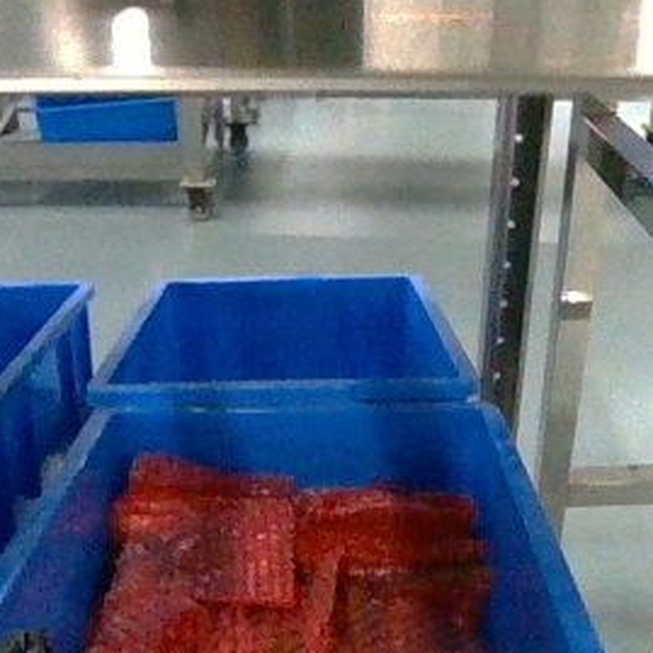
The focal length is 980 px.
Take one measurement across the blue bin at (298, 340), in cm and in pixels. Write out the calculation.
Actual size ≈ 34.5 cm
Edges: (118, 345), (456, 336)
Apparent size = √((456 − 118)² + (345 − 336)²) = 338 px
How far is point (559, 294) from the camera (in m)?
1.074
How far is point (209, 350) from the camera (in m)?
1.295
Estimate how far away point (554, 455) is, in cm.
112.9
